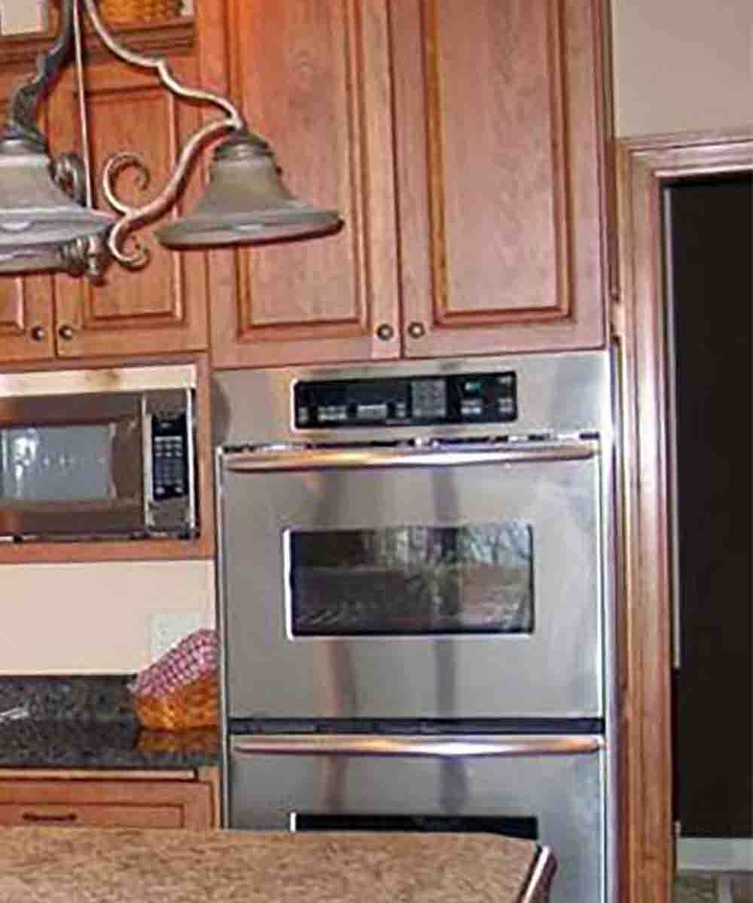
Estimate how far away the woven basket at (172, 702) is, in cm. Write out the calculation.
Endpoints: (133, 708), (219, 699)
Physical span ≈ 18.7 cm
Span in the image = √((219 − 133)² + (708 − 699)²) = 86 px
Focal length ≈ 1490 px
Distance = focal length × physical span / span in the image = 1490 × 18.7 / 86 = 324.0 cm
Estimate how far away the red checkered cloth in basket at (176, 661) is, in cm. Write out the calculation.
Endpoints: (130, 687), (218, 646)
Physical span ≈ 21.2 cm
Span in the image = √((218 − 130)² + (687 − 646)²) = 97 px
Distance = focal length × physical span / span in the image = 1490 × 21.2 / 97 = 325.6 cm
